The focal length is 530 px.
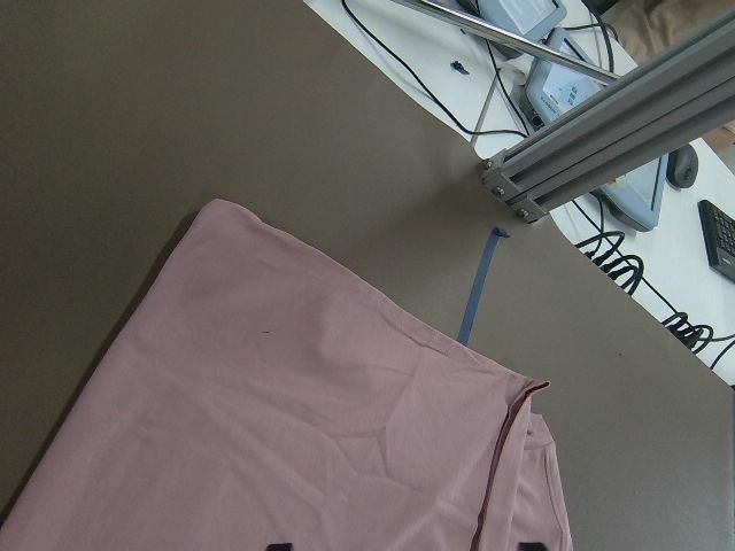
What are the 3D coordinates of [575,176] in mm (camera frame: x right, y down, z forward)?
(170, -84, 437)

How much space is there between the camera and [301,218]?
36.3cm

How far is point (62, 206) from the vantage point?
0.916ft

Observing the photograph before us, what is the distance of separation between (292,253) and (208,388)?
103 millimetres

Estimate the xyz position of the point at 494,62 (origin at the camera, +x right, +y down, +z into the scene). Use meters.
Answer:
(0.180, -0.308, 0.760)

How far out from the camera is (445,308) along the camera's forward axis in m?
0.411

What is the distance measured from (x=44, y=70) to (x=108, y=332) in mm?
153

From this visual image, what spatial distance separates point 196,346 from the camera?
0.294 metres

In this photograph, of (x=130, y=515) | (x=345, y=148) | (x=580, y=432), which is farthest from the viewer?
(x=580, y=432)

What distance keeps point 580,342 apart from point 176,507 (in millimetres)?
377

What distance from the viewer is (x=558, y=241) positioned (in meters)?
0.524

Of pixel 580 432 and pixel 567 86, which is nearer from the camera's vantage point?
pixel 580 432

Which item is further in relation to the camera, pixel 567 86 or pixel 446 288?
pixel 567 86

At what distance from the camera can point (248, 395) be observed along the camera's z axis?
303 millimetres

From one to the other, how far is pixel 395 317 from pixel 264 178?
0.431 ft

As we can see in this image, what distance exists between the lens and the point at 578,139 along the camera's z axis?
41.3cm

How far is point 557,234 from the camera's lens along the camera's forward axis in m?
0.525

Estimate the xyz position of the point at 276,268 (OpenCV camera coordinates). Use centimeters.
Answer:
(-5.8, -0.7, 33.9)

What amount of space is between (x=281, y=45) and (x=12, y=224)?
232 millimetres

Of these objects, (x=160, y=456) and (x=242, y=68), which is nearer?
(x=160, y=456)

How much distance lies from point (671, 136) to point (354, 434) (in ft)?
0.997

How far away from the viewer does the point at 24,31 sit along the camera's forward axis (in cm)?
29.7

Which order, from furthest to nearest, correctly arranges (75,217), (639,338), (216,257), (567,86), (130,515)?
1. (567,86)
2. (639,338)
3. (216,257)
4. (75,217)
5. (130,515)
